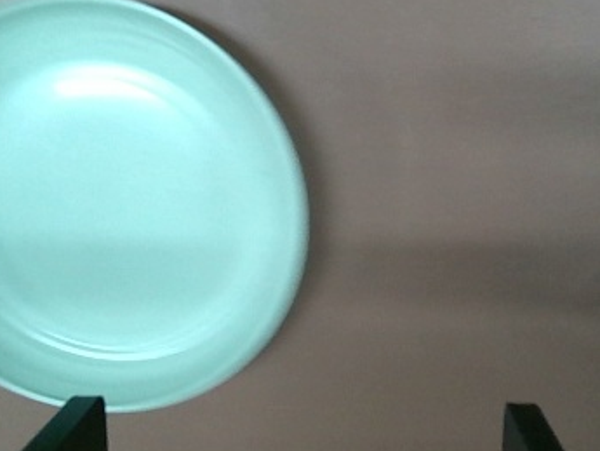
(1) How far into the scene is the point at 260,366, counting from the camera? Roughly is fine. Tell me briefly.
Solution: The point at 260,366 is at a depth of 14 inches.
(2) Compare the depth of the point at 133,434 and the point at 545,6. Which is farther? Answer in a sentence.
Solution: Of the pair the point at 133,434 and the point at 545,6, the one farther out is the point at 133,434.
(3) Estimate depth: the point at 79,265. Roughly is fine. Tell me briefly.
Solution: The scene depth at the point at 79,265 is 14 inches.
(4) I want to know how far the point at 209,39 is from the camera. Roughly is fine. Answer in a sentence.
Solution: From where the picture was taken, the point at 209,39 is about 12 inches away.
